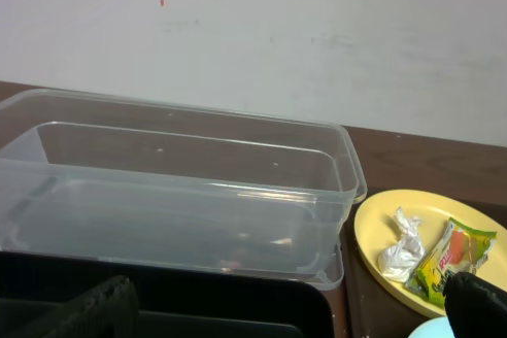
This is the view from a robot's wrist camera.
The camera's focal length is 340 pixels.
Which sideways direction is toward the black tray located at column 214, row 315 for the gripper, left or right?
left
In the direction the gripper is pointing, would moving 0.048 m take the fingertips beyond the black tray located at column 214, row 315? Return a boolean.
false
